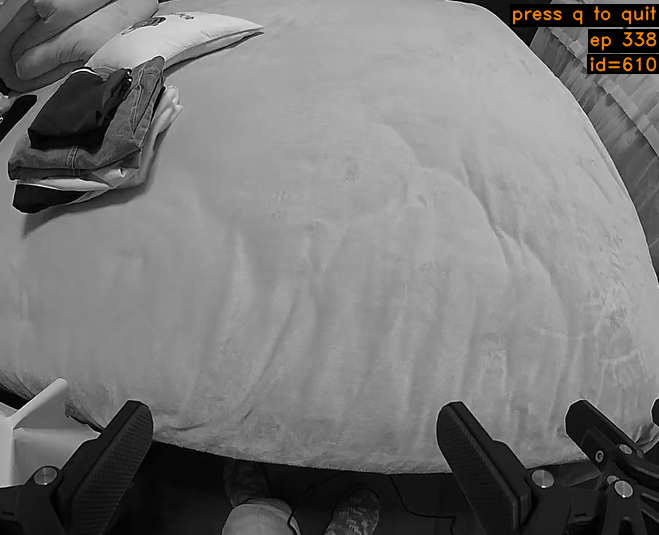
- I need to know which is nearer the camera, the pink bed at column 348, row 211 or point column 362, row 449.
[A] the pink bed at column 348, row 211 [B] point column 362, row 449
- B
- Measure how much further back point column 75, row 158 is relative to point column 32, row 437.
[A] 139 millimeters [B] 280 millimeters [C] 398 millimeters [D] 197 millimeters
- D
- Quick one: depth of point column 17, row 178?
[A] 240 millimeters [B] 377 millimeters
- B
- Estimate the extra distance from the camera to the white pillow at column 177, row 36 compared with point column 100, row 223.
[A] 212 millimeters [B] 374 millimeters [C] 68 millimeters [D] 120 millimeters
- A
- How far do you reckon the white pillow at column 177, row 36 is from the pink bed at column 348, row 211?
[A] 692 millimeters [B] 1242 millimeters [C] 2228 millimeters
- A
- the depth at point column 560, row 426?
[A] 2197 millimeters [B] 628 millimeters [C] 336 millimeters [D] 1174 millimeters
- C
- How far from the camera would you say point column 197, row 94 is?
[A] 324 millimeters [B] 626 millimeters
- B
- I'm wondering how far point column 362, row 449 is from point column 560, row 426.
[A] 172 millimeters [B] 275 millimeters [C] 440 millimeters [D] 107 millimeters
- B
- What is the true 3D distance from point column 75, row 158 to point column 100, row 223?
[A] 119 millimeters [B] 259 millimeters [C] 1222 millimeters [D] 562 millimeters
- A
